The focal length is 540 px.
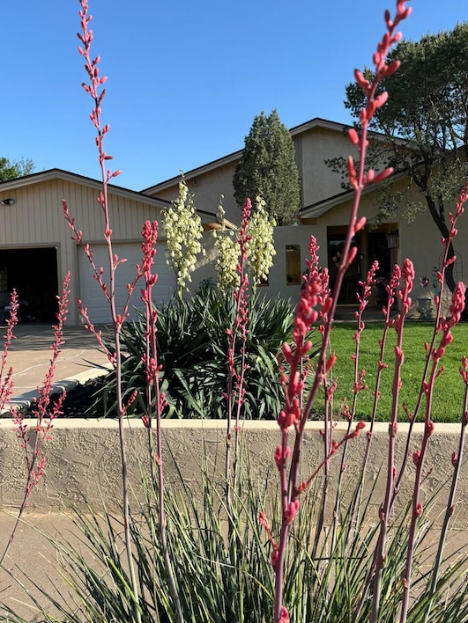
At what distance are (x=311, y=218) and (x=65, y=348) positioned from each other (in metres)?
7.65

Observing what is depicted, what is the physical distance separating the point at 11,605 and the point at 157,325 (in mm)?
2528

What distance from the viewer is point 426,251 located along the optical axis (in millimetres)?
14659

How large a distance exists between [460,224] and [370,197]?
2450mm

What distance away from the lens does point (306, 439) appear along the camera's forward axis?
3.53 m

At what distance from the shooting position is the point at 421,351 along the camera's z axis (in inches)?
310

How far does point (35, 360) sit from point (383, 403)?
7.01 m

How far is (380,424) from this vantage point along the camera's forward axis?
368cm

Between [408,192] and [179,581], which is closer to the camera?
[179,581]

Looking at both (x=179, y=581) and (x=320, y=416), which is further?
(x=320, y=416)

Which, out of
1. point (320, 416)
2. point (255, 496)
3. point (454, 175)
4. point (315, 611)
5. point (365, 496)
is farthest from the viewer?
point (454, 175)

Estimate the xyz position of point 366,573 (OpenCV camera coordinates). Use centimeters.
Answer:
(43, 86, 178)

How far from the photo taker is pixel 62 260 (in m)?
16.3

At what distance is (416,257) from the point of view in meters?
14.7

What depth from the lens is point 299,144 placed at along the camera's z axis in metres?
21.6

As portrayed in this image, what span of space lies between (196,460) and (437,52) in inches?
459

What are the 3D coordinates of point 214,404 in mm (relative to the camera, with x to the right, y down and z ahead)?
(-157, 752, 4384)

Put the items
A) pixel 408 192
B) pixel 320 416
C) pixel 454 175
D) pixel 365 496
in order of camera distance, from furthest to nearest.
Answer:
pixel 408 192 → pixel 454 175 → pixel 320 416 → pixel 365 496

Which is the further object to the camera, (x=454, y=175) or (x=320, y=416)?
(x=454, y=175)

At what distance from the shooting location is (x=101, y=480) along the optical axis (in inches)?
147

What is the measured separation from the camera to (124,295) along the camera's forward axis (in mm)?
15178

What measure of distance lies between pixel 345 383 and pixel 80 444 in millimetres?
3109

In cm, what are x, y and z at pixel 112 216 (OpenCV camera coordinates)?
(-349, -275, 1531)
